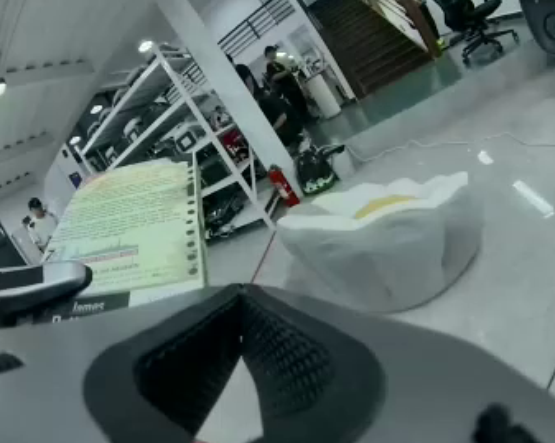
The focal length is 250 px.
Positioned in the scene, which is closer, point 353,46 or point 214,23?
point 353,46

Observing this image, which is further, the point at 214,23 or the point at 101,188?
the point at 214,23

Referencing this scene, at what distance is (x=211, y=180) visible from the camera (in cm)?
254.7

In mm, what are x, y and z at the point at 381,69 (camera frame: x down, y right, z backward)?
(-2668, 2005, -3903)

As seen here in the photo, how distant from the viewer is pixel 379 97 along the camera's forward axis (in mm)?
3362

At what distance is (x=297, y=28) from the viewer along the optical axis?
663.3cm

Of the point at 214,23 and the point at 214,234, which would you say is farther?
the point at 214,23

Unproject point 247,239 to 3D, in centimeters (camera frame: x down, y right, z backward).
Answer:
(19.7, -31.0, -265.5)

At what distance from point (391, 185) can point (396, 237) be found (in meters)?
0.783

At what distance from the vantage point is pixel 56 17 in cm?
139.8

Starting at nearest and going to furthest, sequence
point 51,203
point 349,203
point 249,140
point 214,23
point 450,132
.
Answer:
point 349,203 → point 450,132 → point 249,140 → point 51,203 → point 214,23

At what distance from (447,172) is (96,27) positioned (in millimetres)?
3998

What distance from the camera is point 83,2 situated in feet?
4.801

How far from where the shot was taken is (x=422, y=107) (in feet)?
6.982

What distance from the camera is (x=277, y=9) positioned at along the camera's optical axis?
254.46 inches

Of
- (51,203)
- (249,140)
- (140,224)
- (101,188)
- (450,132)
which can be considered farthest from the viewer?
(51,203)

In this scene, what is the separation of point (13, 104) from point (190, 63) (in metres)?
2.708

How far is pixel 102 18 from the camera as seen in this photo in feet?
6.160

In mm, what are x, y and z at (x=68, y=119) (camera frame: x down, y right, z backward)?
(-1638, -3668, -3181)

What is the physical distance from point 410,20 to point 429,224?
15.526 ft

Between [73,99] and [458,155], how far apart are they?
5111 millimetres

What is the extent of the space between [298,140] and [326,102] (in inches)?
56.19

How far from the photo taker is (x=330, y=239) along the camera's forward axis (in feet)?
2.939
